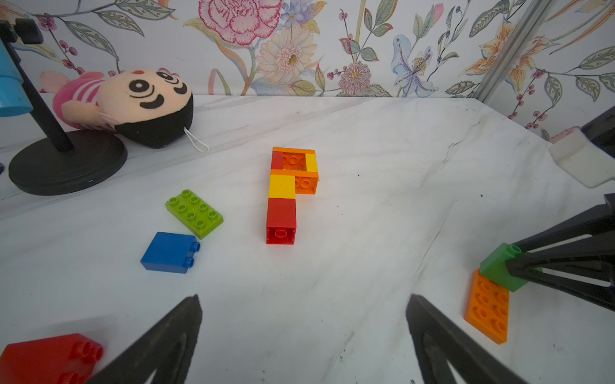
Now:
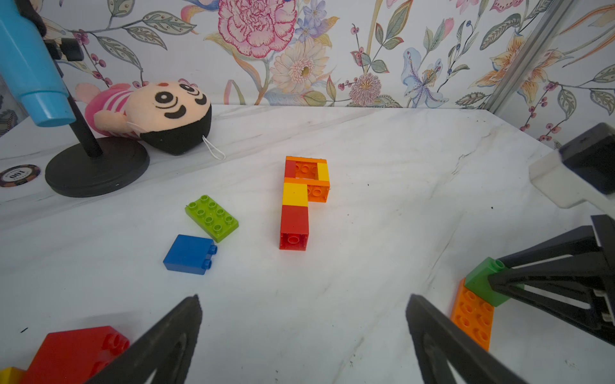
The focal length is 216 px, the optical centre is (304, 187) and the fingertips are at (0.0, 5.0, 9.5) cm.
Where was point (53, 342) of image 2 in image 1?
[13, 354]
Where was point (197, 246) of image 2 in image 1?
[178, 243]
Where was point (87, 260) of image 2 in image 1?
[56, 262]
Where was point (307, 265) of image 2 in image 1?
[296, 259]
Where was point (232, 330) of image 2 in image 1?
[216, 331]
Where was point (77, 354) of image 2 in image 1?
[39, 365]
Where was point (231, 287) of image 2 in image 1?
[215, 286]
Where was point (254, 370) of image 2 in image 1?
[240, 371]
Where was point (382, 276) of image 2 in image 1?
[372, 268]
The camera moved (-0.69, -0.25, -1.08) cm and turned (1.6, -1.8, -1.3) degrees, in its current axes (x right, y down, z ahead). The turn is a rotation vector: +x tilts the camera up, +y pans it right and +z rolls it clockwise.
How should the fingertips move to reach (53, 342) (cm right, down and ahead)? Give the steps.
Match in image 1: (13, 354)
Lens distortion: small
Without the rotation = (13, 354) rotated by (-1.6, 1.8, 1.3) degrees = (22, 350)
Shift in x = 22 - 53 = -31 px
Pixels from centre = 22 - 304 = -282 px
Depth = (focal length × move right - pixels from centre × move ahead) / shift = (216 × (-0.69) - (-282) × (-1.08)) / (-31) = (-149.04 - 304.56) / (-31) = -453.6 / (-31) = 14.6 cm
Right of the camera ≈ -17.0 cm
Down from the camera ≈ 9.9 cm
Offset = (right, down, depth) - fingertips = (-17.0, 9.9, 14.6) - (0.0, 5.0, 9.5) = (-17.0, 4.9, 5.1) cm
Is that point where the fingertips would close? no
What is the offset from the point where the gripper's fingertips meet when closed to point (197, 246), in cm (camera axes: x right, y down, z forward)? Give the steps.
Match in image 1: (178, 243)
Lens distortion: small
Without the rotation = (178, 243) rotated by (-1.6, 1.8, 1.3) degrees = (185, 246)
Shift in x = 185 - 197 = -12 px
Pixels from centre = 185 - 304 = -119 px
Depth = (focal length × move right - pixels from centre × move ahead) / shift = (216 × (-0.69) - (-119) × (-1.08)) / (-12) = (-149.04 - 128.52) / (-12) = -277.56 / (-12) = 23.1 cm
Right of the camera ≈ -11.6 cm
Down from the camera ≈ 6.0 cm
Offset = (right, down, depth) - fingertips = (-11.6, 6.0, 23.1) - (0.0, 5.0, 9.5) = (-11.6, 1.0, 13.6) cm
Is that point where the fingertips would close? no
